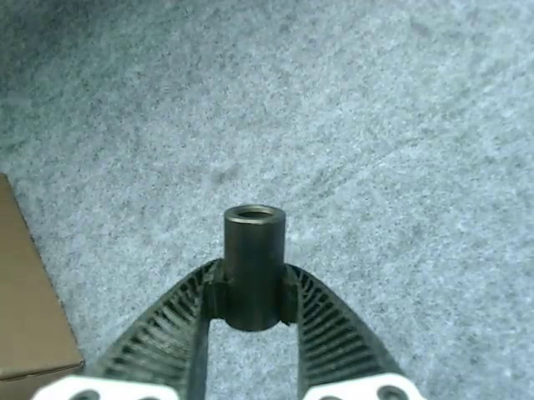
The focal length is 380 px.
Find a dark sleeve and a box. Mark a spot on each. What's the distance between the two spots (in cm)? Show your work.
Dark sleeve: pixel (253, 259), depth ≈ 11.3 cm
Box: pixel (24, 317), depth ≈ 19.1 cm
Difference across the image ≈ 12.8 cm
Depth difference = 19.1 − 11.3 = 7.8 cm
Straight-line distance = √(difference across the image² + depth difference²) = √(12.8² + 7.8²) = 15.0 cm
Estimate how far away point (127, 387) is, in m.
0.074
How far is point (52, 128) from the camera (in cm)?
25.6
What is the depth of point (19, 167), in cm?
25.6
